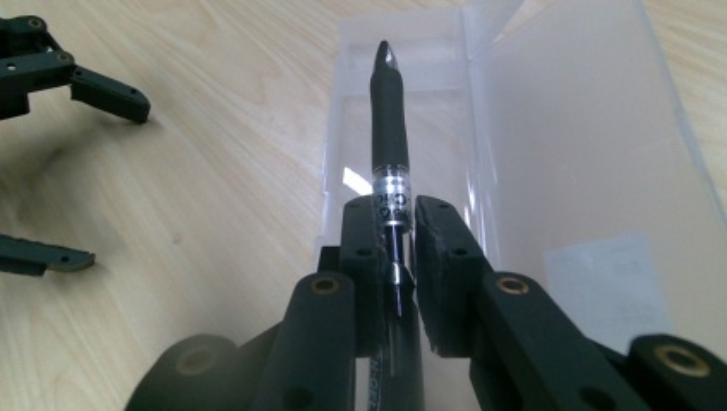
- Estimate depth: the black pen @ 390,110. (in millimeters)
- Approximately 113 millimeters.
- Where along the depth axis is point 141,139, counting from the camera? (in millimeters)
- Approximately 233 millimeters.
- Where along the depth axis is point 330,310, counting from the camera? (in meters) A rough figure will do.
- Approximately 0.06 meters.
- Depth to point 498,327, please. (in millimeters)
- Approximately 63 millimeters.
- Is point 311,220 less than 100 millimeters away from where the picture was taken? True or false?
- False.
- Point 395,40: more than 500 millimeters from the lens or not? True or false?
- False.
